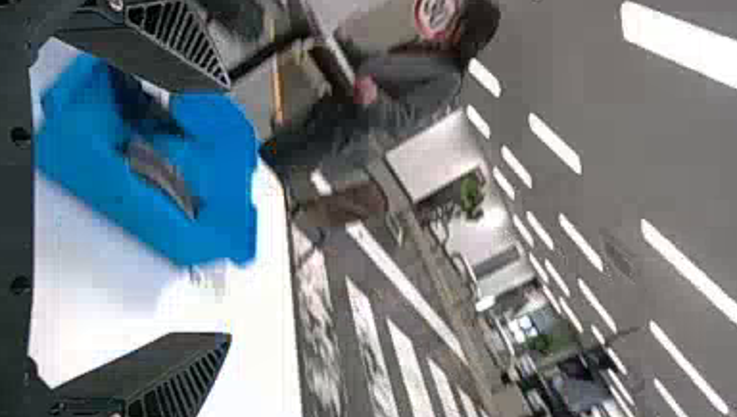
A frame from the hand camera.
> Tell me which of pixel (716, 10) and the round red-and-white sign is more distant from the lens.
the round red-and-white sign
